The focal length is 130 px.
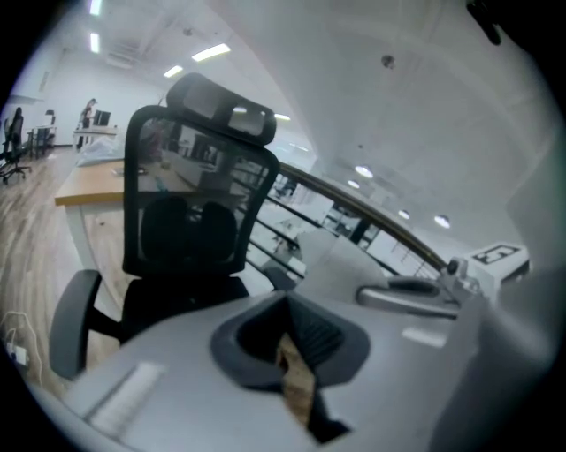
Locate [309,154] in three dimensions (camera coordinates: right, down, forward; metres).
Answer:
(0.978, -2.856, 4.814)

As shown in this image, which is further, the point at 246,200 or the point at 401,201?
the point at 401,201

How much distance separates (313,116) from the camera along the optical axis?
7.310 feet

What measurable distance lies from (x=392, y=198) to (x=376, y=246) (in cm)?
204.0

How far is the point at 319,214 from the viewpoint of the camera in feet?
17.30

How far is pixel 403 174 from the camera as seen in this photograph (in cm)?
331.1

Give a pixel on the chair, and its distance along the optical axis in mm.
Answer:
(190, 203), 353 mm

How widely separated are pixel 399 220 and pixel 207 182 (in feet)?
21.44

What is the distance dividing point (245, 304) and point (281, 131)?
555.1 cm

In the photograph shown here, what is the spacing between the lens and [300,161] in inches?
190.27

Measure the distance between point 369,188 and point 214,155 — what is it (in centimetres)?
608.6

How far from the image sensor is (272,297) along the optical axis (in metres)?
0.10

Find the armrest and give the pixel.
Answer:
(71,322)

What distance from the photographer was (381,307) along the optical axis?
10.1 centimetres

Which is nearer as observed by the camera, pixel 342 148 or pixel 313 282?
pixel 313 282

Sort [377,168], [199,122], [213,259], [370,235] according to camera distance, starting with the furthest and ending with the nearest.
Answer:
1. [370,235]
2. [377,168]
3. [213,259]
4. [199,122]

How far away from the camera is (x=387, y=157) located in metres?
3.22

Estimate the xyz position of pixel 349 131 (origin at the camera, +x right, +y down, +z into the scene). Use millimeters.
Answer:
(1770, -2604, 2911)

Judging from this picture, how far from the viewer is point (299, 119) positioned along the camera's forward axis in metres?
2.27
